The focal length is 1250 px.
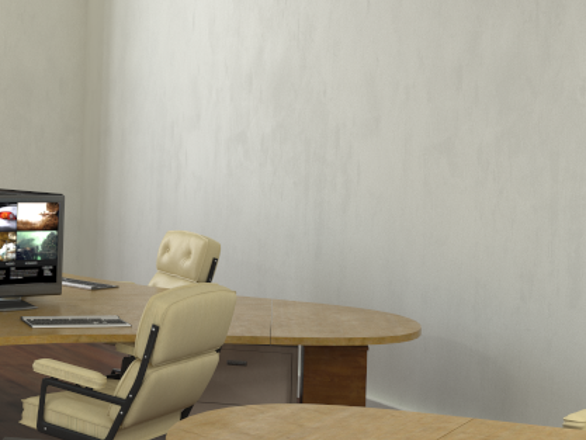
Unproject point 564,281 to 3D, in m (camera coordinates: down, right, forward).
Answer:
(0.28, 1.27, 6.35)

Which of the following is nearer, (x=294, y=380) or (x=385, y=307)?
(x=294, y=380)

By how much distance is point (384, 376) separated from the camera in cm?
744

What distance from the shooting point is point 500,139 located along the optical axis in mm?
6648

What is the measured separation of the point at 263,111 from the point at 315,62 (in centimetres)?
64

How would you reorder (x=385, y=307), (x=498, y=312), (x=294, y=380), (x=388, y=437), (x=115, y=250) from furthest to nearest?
1. (x=115, y=250)
2. (x=385, y=307)
3. (x=498, y=312)
4. (x=294, y=380)
5. (x=388, y=437)

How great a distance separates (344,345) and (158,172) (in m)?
4.02

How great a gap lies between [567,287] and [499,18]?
1.40m

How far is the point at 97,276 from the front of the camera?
10394 mm

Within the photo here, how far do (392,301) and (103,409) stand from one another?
8.59ft

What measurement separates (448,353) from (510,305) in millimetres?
534

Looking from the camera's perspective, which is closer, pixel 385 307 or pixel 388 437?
pixel 388 437

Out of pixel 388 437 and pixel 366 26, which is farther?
pixel 366 26

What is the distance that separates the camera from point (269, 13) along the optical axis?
831 cm

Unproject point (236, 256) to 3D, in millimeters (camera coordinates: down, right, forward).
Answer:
(247, -393, 8668)

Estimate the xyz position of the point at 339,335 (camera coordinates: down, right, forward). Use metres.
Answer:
(0.52, 0.20, 5.89)

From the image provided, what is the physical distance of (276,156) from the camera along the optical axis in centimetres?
827

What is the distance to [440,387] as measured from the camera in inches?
278

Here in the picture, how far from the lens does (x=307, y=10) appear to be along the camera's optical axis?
7967 millimetres

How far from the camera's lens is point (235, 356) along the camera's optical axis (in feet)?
19.8

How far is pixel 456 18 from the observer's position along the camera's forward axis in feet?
22.6

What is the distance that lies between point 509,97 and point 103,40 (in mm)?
4632

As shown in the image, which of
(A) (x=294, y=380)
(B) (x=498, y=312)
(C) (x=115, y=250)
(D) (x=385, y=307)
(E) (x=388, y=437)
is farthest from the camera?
(C) (x=115, y=250)
